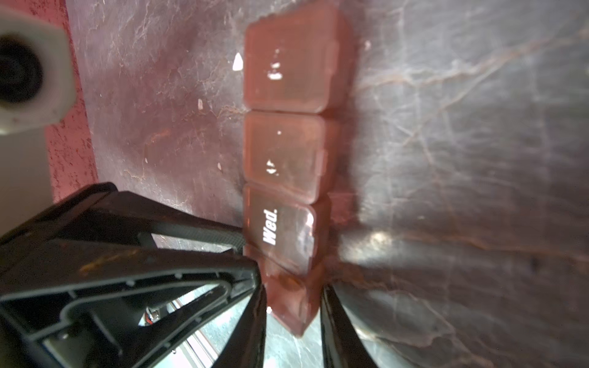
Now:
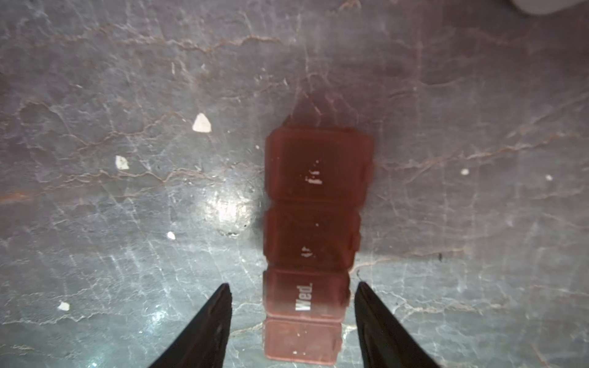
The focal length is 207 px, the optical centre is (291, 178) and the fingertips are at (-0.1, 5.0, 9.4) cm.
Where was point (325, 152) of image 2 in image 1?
[285, 38]
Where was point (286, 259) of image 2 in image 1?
[255, 174]
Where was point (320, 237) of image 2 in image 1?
[282, 149]
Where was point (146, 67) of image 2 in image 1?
[213, 25]
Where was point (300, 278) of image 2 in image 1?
[266, 199]
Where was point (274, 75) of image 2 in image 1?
out of view
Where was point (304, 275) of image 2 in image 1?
[269, 196]
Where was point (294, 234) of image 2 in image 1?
[260, 143]
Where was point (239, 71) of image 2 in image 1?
[260, 4]
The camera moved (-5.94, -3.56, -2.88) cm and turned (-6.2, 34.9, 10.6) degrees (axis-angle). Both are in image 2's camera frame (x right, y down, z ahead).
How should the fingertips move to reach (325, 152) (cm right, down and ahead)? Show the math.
Match in image 1: (285, 38)
Lens distortion: small
With the camera's turn undone = (285, 38) rotated by (6.2, -34.9, -10.6) degrees = (83, -31)
Parallax in x = 83 - 325 = -242 px
Pixels from centre = 83 - 291 = -208 px
Depth = (focal length * move right - pixels from centre * move ahead) / parallax = (207 * (-5.94) - (-208) * (-2.88)) / (-242) = (-1229.58 - 599.04) / (-242) = -1828.62 / (-242) = 7.6 cm
Right of the camera = (x - centre x) * depth / focal length = (325 - 291) * 7.6 / 207 = 1.2 cm
Down from the camera = (y - centre y) * depth / focal length = (152 - 178) * 7.6 / 207 = -1.0 cm
From the fingertips = (right, down, depth) - fingertips = (1.2, -1.0, 7.6) - (-0.1, 5.0, 9.4) = (1.3, -6.0, -1.8) cm
Between the fingers? no
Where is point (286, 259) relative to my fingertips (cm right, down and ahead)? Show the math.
Match in image 1: (255, 174)
Lens distortion: small
With the camera's turn undone = (255, 174) rotated by (6.2, -34.9, -10.6) degrees = (83, 169)
Parallax in x = 83 - 286 = -203 px
Pixels from centre = 83 - 291 = -208 px
Depth = (focal length * move right - pixels from centre * move ahead) / parallax = (207 * (-5.94) - (-208) * (-2.88)) / (-203) = (-1229.58 - 599.04) / (-203) = -1828.62 / (-203) = 9.0 cm
Right of the camera ≈ -0.2 cm
Down from the camera ≈ 3.3 cm
From the fingertips = (right, down, depth) - fingertips = (-0.2, 3.3, 9.0) - (-0.1, 5.0, 9.4) = (-0.1, -1.7, -0.4) cm
Between the fingers? maybe
